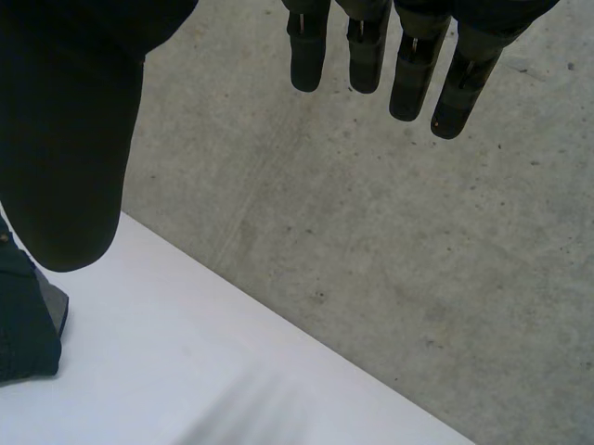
distance camera the spot @ (22, 319)
Reply in plain English.
Answer:
The estimated depth of the spot @ (22, 319) from the camera is 32.4 cm.
From where this photo was taken, how far away is point (195, 56)? Reply in plain English.
Answer:
Point (195, 56) has a depth from the camera of 72.5 cm.
What's the range from the camera to point (277, 82)? Reply in plain English.
Answer:
Point (277, 82) appears at a camera distance of 68.1 cm.
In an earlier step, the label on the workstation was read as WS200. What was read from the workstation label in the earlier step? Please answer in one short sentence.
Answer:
The workstation label was read as WS200.
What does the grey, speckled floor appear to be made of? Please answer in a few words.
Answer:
Concrete
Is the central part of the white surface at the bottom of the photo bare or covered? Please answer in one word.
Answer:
Bare
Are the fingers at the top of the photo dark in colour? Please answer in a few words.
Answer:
Yes, they are dark.
